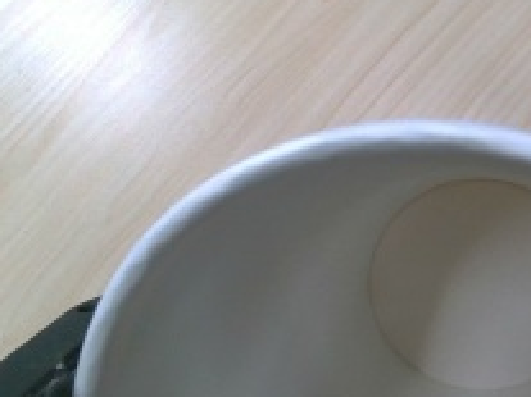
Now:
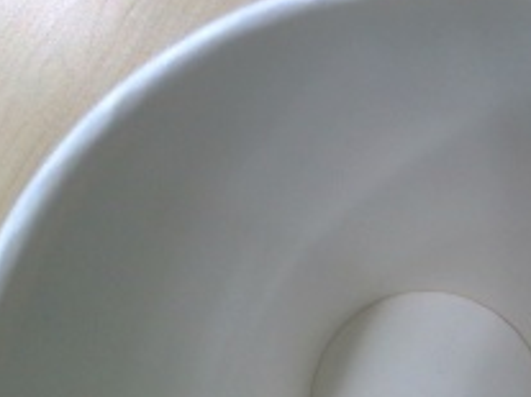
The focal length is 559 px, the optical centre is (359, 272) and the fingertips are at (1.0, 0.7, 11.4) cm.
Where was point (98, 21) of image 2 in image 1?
[182, 137]
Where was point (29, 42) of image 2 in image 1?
[135, 148]
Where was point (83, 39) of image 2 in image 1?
[173, 145]
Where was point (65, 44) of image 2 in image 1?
[161, 147]
